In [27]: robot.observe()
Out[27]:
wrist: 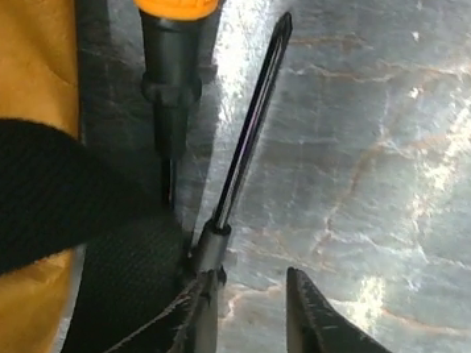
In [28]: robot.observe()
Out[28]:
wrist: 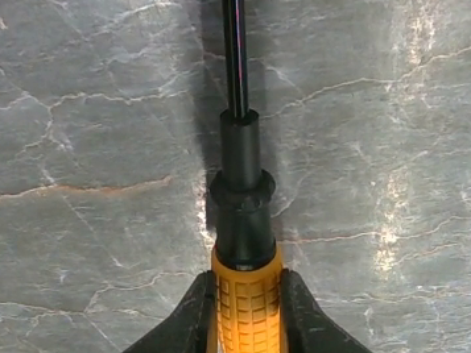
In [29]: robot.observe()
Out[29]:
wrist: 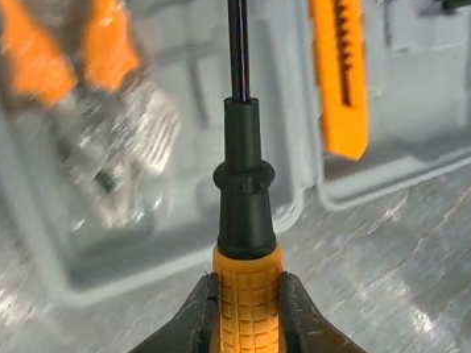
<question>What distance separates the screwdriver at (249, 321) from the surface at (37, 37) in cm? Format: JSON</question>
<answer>{"result_cm": 11.7}</answer>
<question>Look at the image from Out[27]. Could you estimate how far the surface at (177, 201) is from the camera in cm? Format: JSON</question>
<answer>{"result_cm": 16.7}</answer>
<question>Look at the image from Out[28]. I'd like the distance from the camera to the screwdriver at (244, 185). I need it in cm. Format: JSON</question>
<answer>{"result_cm": 12.5}</answer>
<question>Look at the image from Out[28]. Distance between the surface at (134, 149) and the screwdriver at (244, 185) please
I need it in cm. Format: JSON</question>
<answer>{"result_cm": 3.1}</answer>
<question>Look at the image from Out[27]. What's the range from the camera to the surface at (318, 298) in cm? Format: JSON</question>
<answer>{"result_cm": 11.9}</answer>
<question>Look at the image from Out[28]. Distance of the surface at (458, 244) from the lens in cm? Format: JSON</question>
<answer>{"result_cm": 15.1}</answer>
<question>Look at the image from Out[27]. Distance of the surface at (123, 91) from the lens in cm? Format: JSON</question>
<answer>{"result_cm": 15.0}</answer>
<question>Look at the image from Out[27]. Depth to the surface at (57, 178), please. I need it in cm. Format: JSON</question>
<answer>{"result_cm": 11.3}</answer>
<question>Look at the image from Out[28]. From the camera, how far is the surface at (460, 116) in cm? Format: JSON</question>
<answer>{"result_cm": 12.3}</answer>
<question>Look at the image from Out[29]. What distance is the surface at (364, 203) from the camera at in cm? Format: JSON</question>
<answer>{"result_cm": 29.5}</answer>
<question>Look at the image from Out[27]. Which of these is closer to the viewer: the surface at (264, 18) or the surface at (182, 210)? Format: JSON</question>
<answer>{"result": "surface at (264, 18)"}</answer>
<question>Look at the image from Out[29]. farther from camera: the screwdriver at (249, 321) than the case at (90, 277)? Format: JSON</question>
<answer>{"result": false}</answer>
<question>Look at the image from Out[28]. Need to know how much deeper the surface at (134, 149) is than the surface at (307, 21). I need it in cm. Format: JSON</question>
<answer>{"result_cm": 2.4}</answer>
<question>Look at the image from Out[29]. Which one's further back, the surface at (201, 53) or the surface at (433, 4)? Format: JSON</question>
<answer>{"result": "surface at (433, 4)"}</answer>
